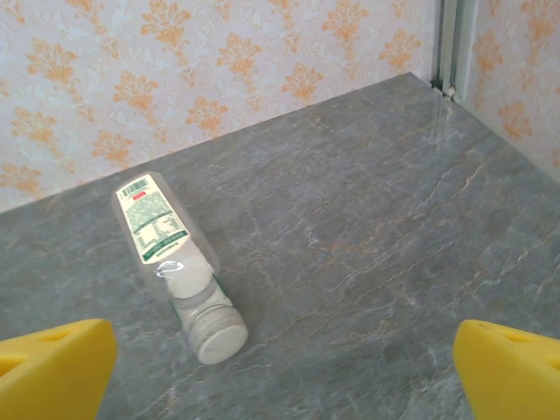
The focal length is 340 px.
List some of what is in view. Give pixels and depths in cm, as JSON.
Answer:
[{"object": "green-labelled bottle", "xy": [171, 254], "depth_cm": 26.9}]

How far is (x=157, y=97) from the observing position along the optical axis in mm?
452

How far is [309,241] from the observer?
323mm

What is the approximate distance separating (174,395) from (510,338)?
0.807ft

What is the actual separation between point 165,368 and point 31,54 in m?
0.385

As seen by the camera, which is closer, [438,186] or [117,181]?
[438,186]

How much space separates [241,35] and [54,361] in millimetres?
430

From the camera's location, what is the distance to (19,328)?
33.6 centimetres

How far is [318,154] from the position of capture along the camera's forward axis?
16.27 inches

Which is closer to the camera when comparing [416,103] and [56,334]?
[56,334]

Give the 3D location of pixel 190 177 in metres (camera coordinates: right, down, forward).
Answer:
(-0.122, -0.039, 0.447)

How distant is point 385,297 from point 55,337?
0.762ft

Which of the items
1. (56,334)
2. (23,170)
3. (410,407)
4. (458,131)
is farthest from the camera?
(23,170)

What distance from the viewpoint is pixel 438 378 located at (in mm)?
218

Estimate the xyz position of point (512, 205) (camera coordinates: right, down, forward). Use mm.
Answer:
(199, -2, 295)

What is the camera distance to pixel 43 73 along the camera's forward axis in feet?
1.338

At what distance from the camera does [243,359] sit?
259mm

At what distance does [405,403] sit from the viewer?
213mm
